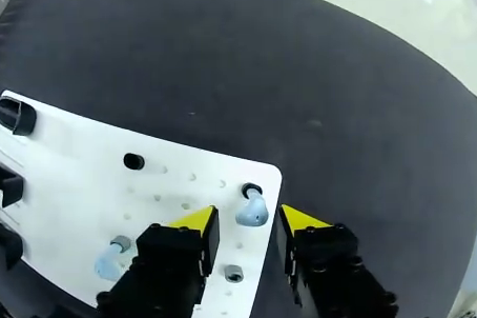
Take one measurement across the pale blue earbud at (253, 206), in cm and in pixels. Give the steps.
Actual size: about 1.4 cm
Opposite edges: (242, 204), (267, 210)
Apparent size = sqrt((267 - 242)^2 + (210 - 204)^2) = 26 px
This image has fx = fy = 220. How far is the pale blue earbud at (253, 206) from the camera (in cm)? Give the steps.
Distance from the camera = focal length * actual size / apparent size = 220 * 1.4 / 26 = 11.8 cm
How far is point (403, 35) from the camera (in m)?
0.23
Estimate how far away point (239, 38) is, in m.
0.17
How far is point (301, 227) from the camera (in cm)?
9.0
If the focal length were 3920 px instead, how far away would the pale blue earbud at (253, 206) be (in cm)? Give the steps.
Distance from the camera = focal length * actual size / apparent size = 3920 * 1.4 / 26 = 211.1 cm
